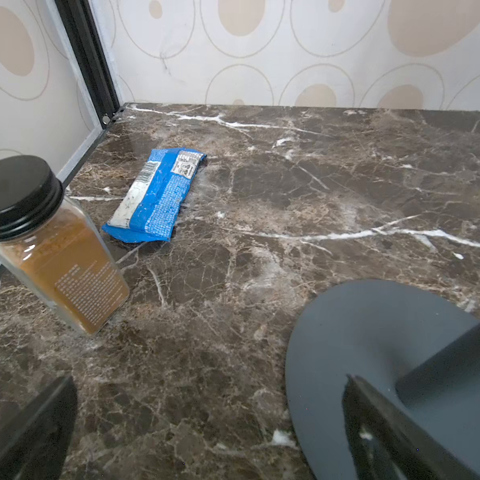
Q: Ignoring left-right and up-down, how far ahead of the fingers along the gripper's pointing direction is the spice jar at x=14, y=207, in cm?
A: About 4.4 cm
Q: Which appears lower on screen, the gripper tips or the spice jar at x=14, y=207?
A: The gripper tips
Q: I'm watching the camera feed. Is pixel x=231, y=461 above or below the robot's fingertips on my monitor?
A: Below
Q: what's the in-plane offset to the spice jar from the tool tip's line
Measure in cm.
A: Left: 8.2 cm, up: 4.8 cm
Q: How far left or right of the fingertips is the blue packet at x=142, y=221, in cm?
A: Left: 5.8 cm
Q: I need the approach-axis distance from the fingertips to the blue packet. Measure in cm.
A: About 15.2 cm
